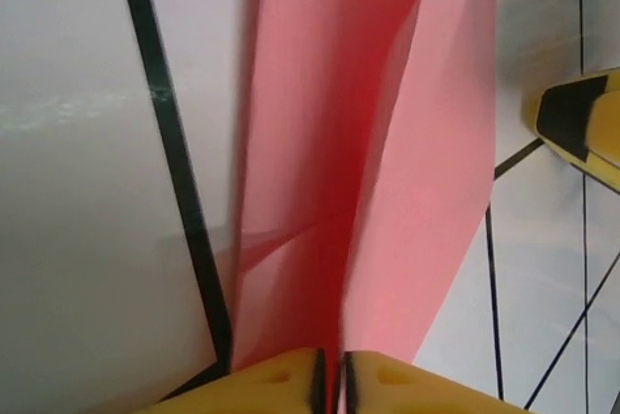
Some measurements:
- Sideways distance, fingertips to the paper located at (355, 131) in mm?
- Right 4 mm.
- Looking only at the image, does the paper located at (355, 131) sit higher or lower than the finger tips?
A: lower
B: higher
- B
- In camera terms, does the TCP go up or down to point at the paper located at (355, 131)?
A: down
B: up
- B
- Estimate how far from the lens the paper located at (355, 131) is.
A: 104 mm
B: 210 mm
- A
